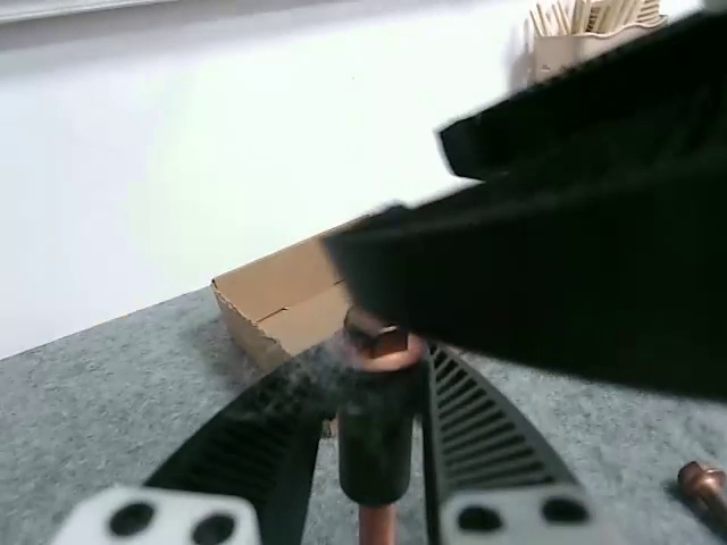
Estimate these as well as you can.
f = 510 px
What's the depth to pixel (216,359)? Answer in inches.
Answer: 15.0 inches
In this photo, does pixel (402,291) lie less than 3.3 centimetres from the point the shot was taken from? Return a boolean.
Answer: False
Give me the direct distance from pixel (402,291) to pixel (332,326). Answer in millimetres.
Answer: 331 millimetres
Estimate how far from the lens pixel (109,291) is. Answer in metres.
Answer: 0.450 metres
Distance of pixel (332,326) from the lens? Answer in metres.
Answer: 0.399 metres
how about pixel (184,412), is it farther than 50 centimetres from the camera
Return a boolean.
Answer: False
